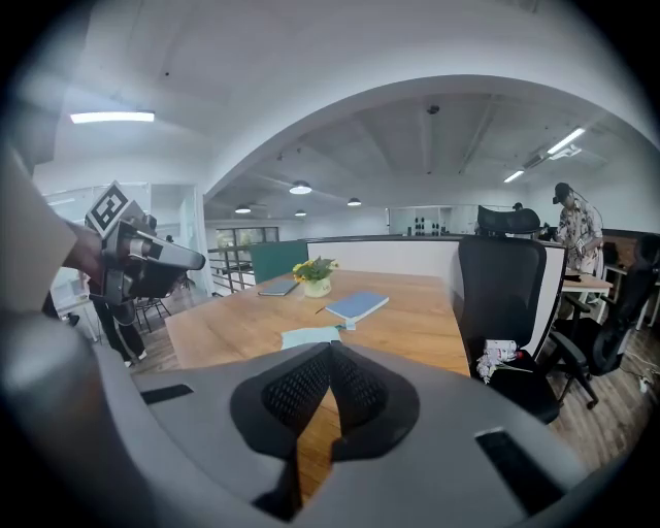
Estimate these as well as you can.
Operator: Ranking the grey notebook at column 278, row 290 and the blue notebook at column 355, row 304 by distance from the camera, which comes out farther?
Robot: the grey notebook
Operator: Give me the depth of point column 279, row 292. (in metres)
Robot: 0.74 m
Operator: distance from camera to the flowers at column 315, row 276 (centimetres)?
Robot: 65 cm
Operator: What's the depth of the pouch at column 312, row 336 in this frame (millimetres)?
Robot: 352 mm
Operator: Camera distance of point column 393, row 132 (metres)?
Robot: 2.82 m
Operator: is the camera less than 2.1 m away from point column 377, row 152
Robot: no
